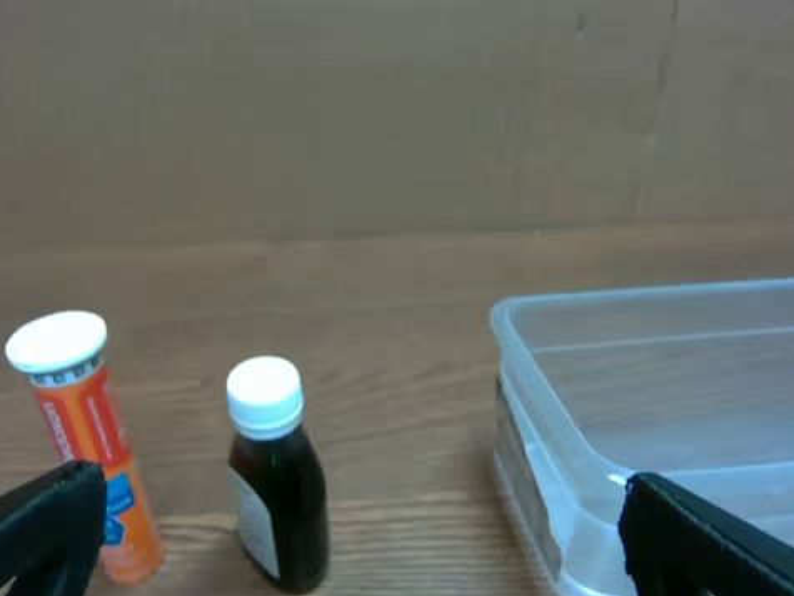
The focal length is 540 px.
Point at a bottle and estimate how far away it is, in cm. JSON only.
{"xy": [277, 473], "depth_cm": 22.0}
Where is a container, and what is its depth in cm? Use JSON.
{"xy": [714, 384], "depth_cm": 33.7}
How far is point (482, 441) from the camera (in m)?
0.339
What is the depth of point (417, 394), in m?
0.378
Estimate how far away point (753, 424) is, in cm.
34.4
